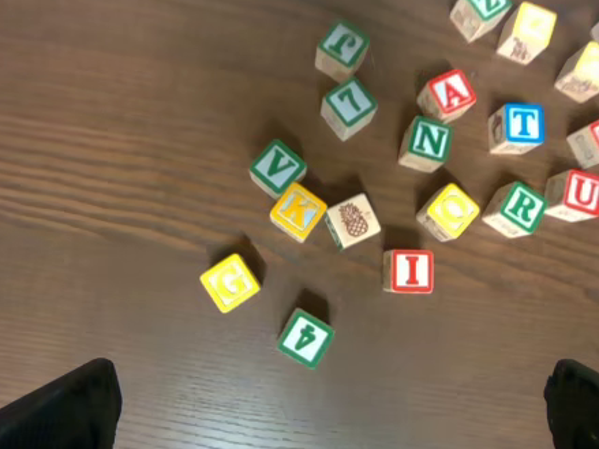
Question: Scanning the photo from its left edge to its right, does the centre come before or after the yellow block near (455,209)?
Answer: Before

Question: Which would be the incorrect pick if the instruction was 'take the one on the left in this view', the yellow-faced cube near (231,283) or the yellow block near (455,209)?
Answer: The yellow block

